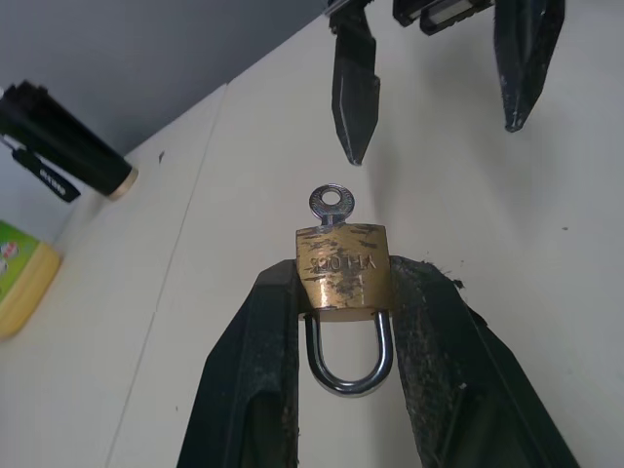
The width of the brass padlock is two centimetres.
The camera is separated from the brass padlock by nine centimetres.
